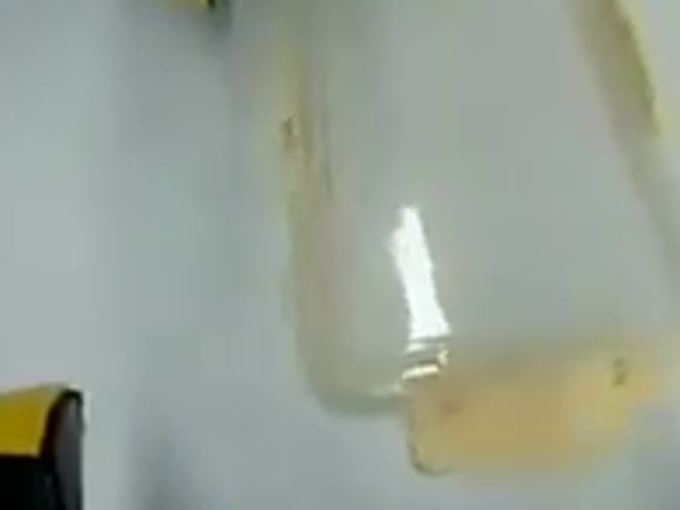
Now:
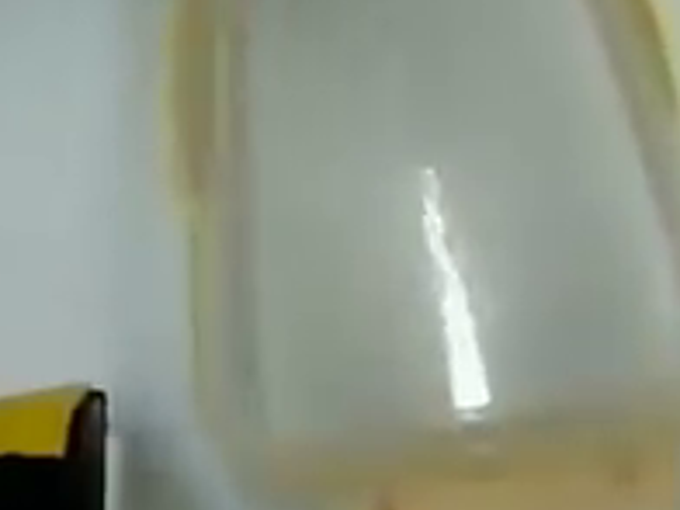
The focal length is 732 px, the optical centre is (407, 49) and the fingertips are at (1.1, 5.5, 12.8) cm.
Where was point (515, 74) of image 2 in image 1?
[521, 104]
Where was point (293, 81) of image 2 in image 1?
[314, 111]
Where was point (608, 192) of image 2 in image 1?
[603, 197]
